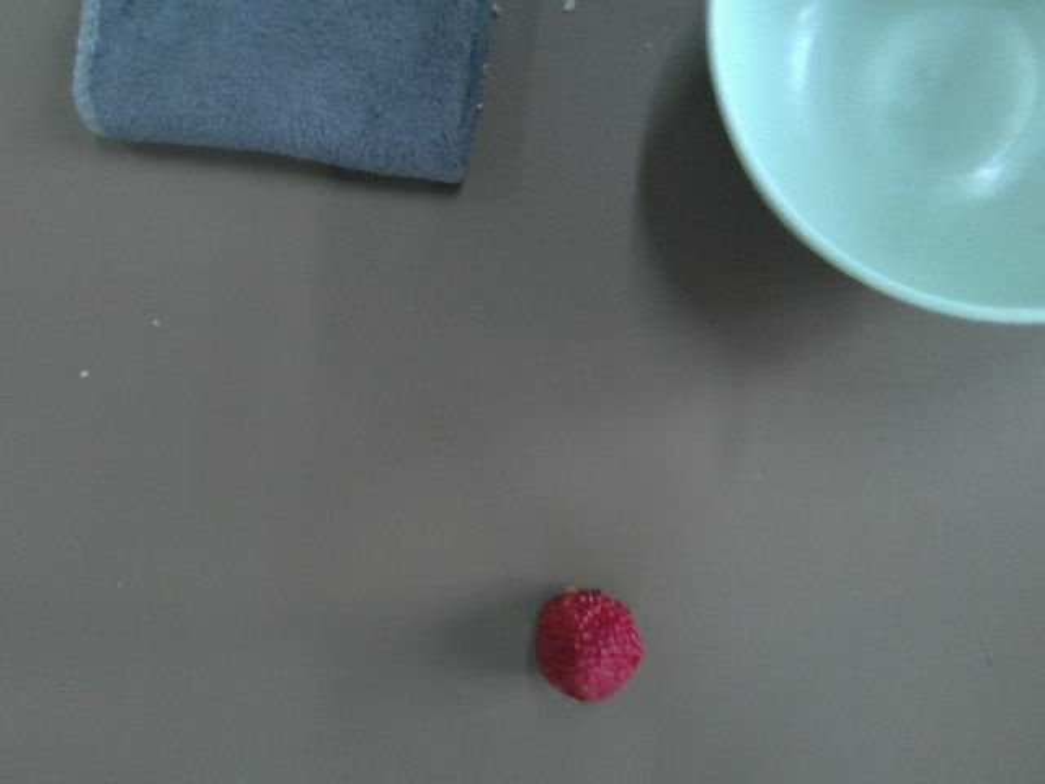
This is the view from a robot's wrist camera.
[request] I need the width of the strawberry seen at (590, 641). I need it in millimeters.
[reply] 31 millimeters
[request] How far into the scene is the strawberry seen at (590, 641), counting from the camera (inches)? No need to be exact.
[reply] 8 inches
